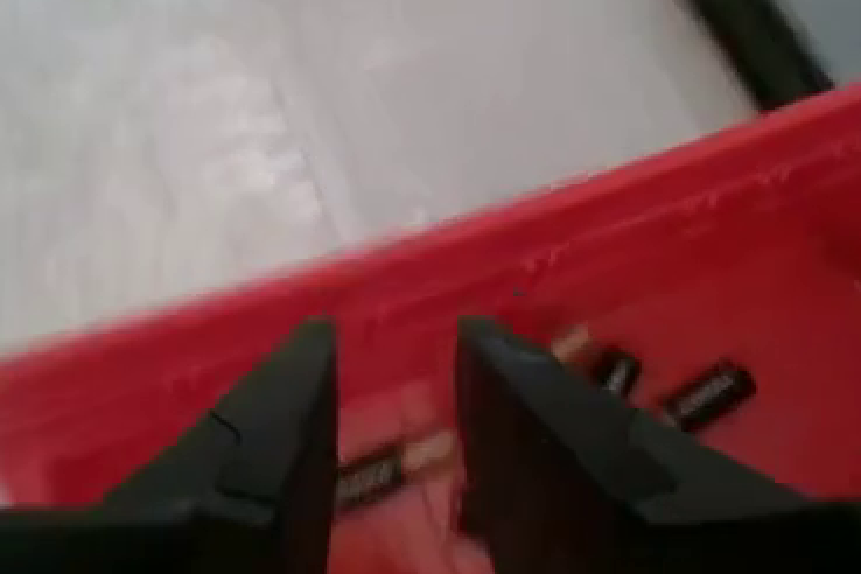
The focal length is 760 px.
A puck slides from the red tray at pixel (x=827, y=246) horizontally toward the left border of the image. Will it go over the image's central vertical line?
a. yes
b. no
a. yes

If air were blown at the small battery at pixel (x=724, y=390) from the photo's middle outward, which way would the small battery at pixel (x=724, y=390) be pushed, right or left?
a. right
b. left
a. right

